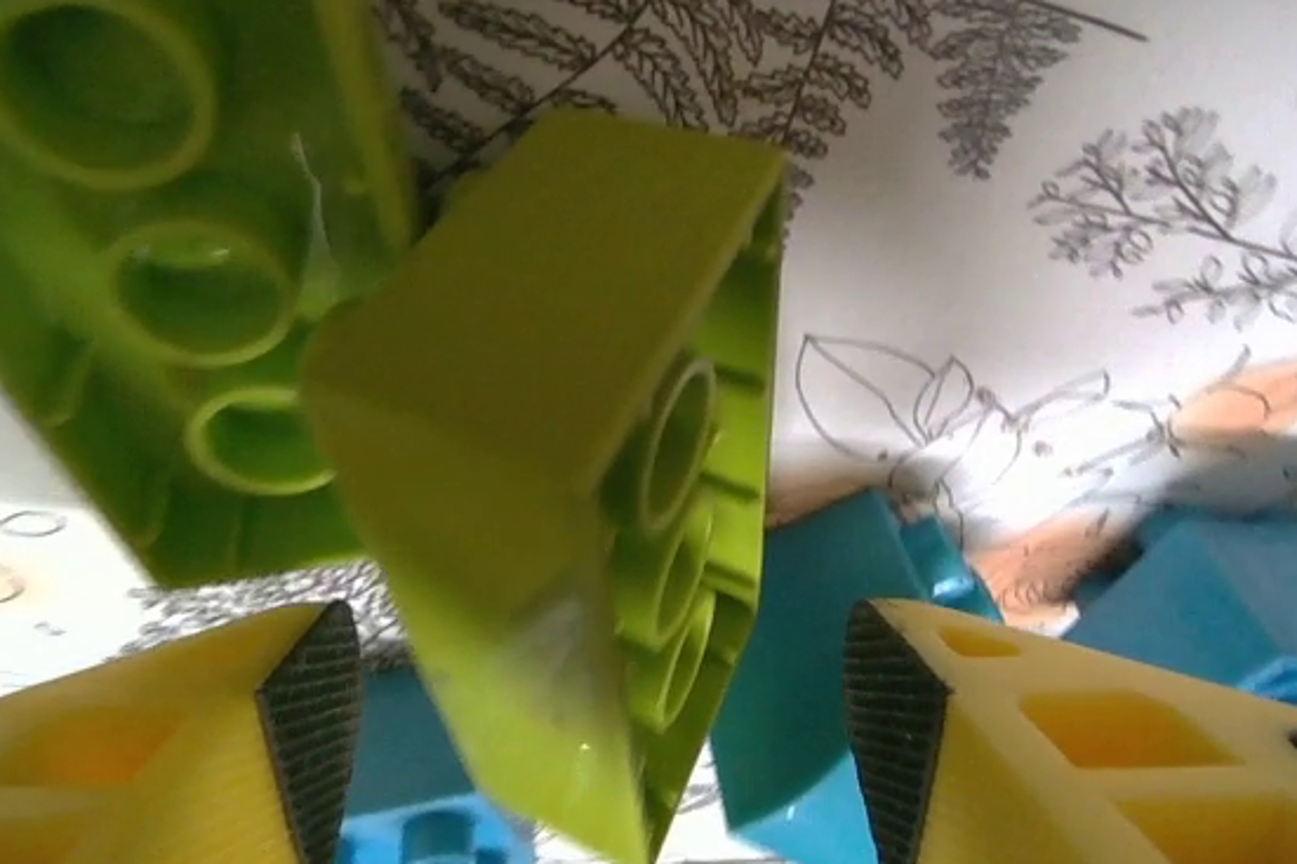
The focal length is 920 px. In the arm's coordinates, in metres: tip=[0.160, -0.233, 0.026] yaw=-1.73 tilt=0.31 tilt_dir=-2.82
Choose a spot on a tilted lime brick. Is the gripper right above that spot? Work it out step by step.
Tilted lime brick: pixel (577, 472)
Spot straight below the gripper: (602, 643)
Error right in the image ≈ -0.004 m
Error up in the image ≈ 0.053 m
Image right, in the arm's axes = (cos(yaw), sin(yaw)) = (cos(-1.73), sin(-1.73)) = (-0.159, -0.987)
Image up, in the arm's axes = (-sin(yaw), cos(yaw)) = (0.987, -0.159)
Move = error right × image right + error up × image up = -0.004 × (-0.159, -0.987) + 0.053 × (0.987, -0.159) = (0.053, -0.004) m
Target = tip + move = (0.160, -0.233) + (0.053, -0.004) = (0.213, -0.237) m
Length of the move = √(0.053² + (-0.004)²) = 0.053 m
Lined up (within 0.02 m)? 0.053 ≥ 0.02, so no
